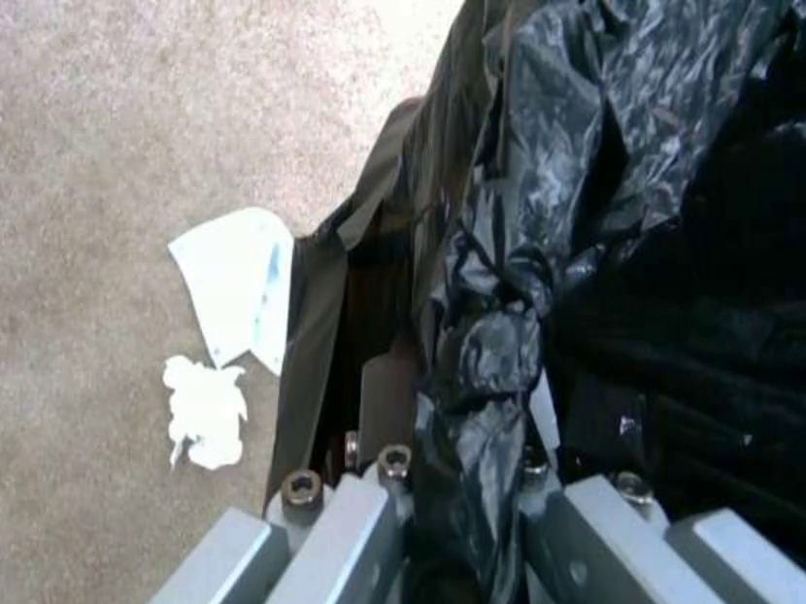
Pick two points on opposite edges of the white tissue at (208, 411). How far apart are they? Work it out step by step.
Real size ≈ 5.6 cm
Opposite edges: (172, 414), (246, 409)
Apparent size = √((246 − 172)² + (414 − 409)²) = 74 px
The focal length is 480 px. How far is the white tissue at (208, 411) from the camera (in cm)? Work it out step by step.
Distance from the camera = focal length × real size ÷ apparent size = 480 × 5.6 ÷ 74 = 36.3 cm
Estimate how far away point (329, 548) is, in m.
0.083
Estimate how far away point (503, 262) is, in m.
0.096
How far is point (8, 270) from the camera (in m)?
0.325
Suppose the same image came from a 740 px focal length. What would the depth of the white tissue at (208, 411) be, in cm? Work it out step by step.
Distance from the camera = focal length × real size ÷ apparent size = 740 × 5.6 ÷ 74 = 56.0 cm
